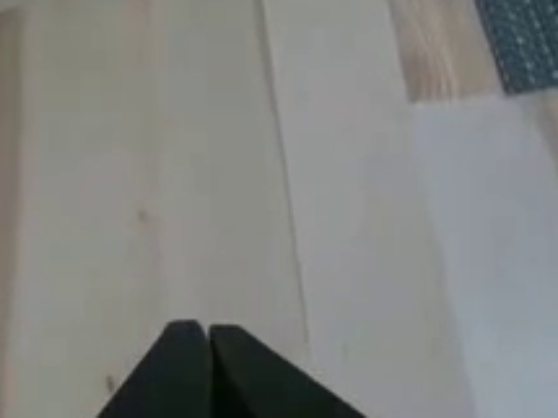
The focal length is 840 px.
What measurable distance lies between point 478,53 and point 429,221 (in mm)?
67

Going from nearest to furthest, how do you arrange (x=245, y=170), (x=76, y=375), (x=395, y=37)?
(x=76, y=375) < (x=245, y=170) < (x=395, y=37)

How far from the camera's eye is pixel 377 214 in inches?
11.05

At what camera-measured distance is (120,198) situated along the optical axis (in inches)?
11.35

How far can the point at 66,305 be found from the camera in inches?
10.68

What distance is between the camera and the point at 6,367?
263mm

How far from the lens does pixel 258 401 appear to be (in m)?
0.082

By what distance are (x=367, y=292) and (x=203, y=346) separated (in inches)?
6.93

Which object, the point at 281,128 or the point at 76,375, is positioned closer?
the point at 76,375

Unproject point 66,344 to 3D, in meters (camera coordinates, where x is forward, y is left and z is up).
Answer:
(0.265, 0.069, -0.044)

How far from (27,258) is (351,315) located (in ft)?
0.359

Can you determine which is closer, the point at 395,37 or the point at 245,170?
the point at 245,170

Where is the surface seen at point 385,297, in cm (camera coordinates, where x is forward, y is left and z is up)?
(26.8, -3.1, -2.7)

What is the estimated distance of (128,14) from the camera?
0.324 m

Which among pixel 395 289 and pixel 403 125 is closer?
pixel 395 289

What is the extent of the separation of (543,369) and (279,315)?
3.00 inches

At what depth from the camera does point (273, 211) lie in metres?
0.283

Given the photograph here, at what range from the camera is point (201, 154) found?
294 mm

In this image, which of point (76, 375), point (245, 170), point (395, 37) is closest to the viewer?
point (76, 375)

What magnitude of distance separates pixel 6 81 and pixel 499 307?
0.193m

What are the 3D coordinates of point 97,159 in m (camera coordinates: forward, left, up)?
(0.296, 0.065, 0.018)

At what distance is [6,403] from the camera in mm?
257

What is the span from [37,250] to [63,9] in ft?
0.346
